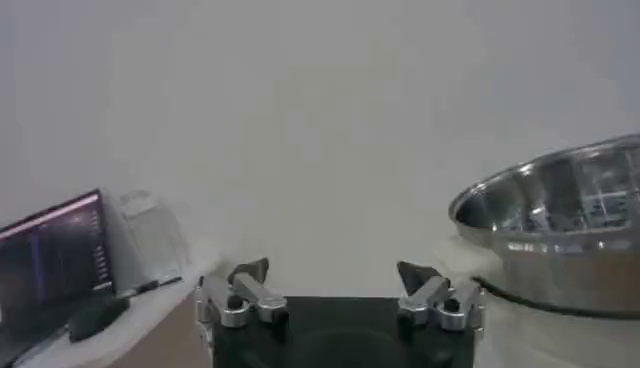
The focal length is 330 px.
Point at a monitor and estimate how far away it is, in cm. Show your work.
Position in the image: (54, 249)
Opposite edges: (39, 212), (63, 301)
Size in pixels = √((63 - 39)² + (301 - 212)²) = 92 px
Physical size ≈ 23.4 cm
Depth = focal length · physical size / size in pixels = 330 · 23.4 / 92 = 83.9 cm
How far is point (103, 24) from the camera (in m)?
0.75
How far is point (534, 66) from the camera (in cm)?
61.5
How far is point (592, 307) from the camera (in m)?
0.26
